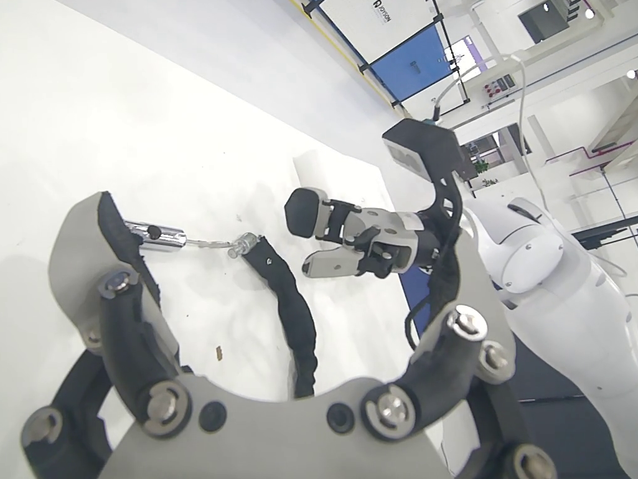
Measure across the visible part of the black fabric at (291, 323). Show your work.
Actual span ≈ 15.6 cm
Edge pixels: (260, 238), (314, 384)
Span in pixels = √((314 − 260)² + (384 − 238)²) = 156 px
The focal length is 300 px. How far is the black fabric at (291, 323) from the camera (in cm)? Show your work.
Distance = focal length × actual span ÷ span in pixels = 300 × 15.6 ÷ 156 = 30.0 cm
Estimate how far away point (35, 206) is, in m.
0.180
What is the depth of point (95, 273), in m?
0.085
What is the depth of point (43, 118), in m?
0.202
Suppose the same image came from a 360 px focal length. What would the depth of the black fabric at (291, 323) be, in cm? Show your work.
Distance = focal length × actual span ÷ span in pixels = 360 × 15.6 ÷ 156 = 36.0 cm
